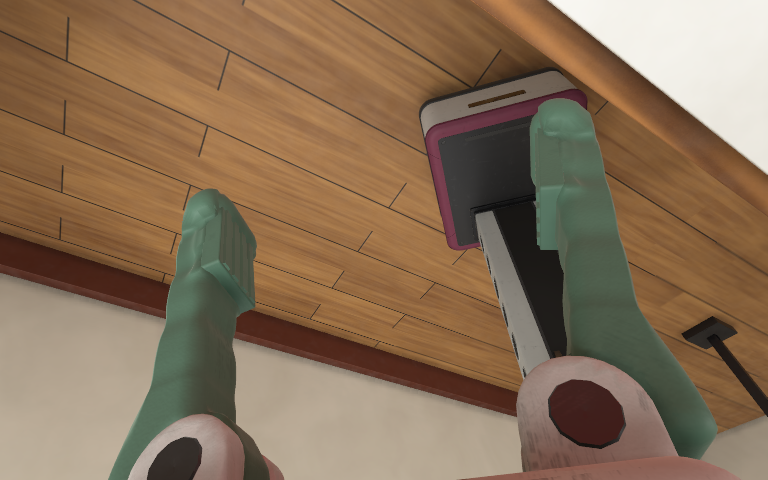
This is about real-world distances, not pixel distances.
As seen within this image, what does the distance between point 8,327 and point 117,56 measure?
967 millimetres

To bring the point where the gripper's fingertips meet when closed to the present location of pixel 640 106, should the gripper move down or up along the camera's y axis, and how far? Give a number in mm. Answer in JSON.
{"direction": "up", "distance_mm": 105}

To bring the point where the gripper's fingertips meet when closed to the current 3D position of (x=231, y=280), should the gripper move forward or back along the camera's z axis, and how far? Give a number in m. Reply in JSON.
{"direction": "back", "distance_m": 0.024}

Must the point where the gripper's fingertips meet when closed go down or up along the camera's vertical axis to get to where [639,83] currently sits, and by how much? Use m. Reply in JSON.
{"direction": "up", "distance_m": 0.121}

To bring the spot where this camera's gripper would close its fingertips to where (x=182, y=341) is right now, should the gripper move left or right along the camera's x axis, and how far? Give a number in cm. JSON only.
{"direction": "left", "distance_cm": 4.4}

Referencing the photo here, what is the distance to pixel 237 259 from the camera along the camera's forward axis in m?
0.119

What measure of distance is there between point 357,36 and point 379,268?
0.857 metres

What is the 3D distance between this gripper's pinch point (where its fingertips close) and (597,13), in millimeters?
275

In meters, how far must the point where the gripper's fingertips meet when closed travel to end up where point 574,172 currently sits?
0.063

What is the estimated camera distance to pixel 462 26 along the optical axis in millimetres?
994

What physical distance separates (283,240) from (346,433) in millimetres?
849

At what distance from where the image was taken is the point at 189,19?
971 mm

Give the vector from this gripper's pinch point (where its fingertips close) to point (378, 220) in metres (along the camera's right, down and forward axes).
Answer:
(-0.018, -0.051, 1.268)

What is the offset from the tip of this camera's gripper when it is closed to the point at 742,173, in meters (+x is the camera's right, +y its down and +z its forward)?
(0.384, -0.051, 0.275)

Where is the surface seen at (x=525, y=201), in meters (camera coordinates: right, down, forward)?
(0.385, -0.105, 1.045)

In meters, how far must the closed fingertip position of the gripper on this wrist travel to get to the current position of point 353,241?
1.337

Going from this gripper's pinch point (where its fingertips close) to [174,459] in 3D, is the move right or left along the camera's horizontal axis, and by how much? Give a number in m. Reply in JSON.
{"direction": "left", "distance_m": 0.033}

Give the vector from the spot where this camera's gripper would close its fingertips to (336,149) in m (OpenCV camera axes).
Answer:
(-0.148, -0.266, 1.080)

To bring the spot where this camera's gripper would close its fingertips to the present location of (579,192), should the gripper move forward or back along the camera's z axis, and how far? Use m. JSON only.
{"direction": "back", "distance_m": 0.046}

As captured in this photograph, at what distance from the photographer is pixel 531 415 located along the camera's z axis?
0.178ft
